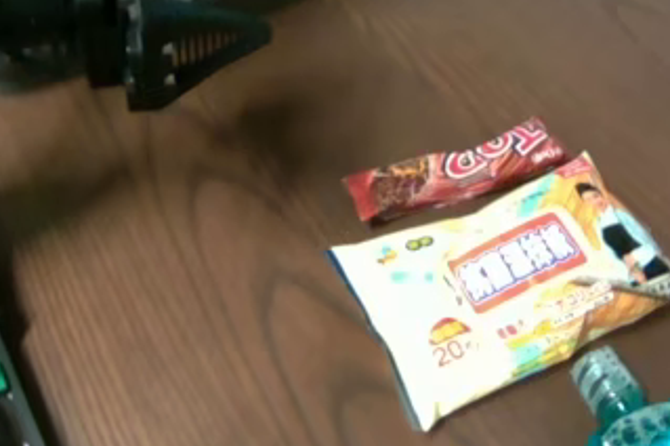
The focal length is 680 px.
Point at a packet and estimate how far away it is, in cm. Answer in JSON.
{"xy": [496, 287], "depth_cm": 43.8}
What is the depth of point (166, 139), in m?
0.563
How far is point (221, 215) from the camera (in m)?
0.513
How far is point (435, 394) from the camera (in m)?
0.405
